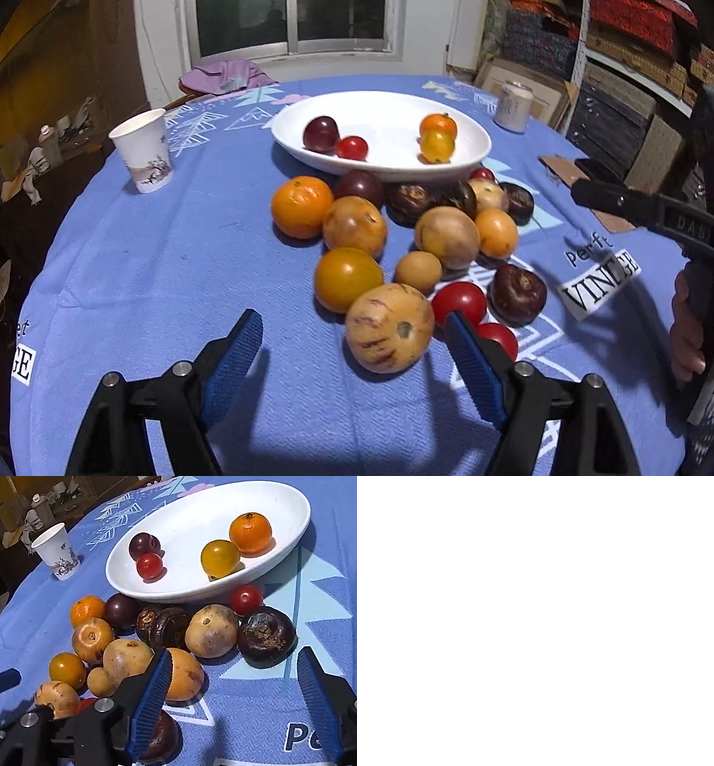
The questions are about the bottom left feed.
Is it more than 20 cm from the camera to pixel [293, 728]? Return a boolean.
false
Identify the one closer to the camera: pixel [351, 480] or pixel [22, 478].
pixel [351, 480]
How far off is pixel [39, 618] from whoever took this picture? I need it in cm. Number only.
38.9
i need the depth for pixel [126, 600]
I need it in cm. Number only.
26.9
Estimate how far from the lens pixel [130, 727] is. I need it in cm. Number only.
7.7
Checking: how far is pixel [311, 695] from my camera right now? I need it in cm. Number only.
9.3
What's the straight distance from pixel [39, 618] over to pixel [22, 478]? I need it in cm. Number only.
182.3
